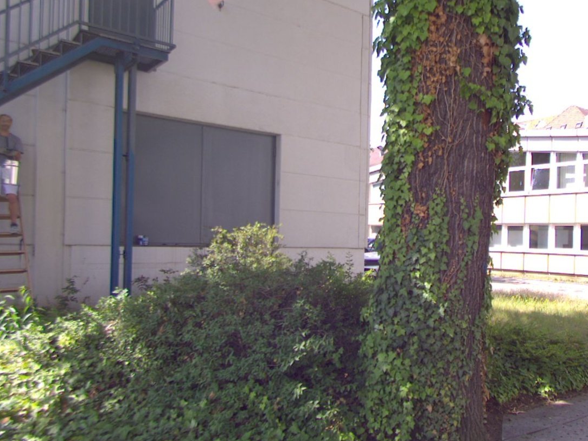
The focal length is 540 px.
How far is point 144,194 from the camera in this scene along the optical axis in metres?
10.1

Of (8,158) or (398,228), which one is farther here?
(8,158)

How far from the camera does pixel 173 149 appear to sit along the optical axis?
10342mm

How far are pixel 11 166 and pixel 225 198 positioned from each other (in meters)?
3.70

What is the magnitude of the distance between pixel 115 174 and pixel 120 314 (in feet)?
15.3

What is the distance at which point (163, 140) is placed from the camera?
10274 millimetres

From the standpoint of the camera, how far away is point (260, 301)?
391cm

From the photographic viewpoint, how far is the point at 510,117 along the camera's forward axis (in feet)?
13.2

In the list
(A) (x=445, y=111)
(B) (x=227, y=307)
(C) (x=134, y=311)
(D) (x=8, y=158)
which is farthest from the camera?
(D) (x=8, y=158)

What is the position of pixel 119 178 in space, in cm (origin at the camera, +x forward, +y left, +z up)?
(895, 269, 63)

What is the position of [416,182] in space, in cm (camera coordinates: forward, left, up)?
(353, -82, 24)

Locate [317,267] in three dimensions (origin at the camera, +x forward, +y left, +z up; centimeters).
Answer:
(466, -22, -39)

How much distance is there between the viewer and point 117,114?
988 cm

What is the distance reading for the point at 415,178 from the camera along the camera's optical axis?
140 inches

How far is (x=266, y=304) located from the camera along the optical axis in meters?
4.12

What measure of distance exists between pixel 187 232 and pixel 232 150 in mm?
1799

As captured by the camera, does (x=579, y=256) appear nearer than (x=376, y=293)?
No

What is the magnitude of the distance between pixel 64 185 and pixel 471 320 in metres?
6.78

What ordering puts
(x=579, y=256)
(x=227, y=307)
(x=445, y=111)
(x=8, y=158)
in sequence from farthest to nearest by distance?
1. (x=579, y=256)
2. (x=8, y=158)
3. (x=227, y=307)
4. (x=445, y=111)

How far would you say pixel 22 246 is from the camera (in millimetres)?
9066

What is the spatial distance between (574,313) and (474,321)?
2591 millimetres

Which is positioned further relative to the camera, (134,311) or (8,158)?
(8,158)

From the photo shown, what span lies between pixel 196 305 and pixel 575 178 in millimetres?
21822
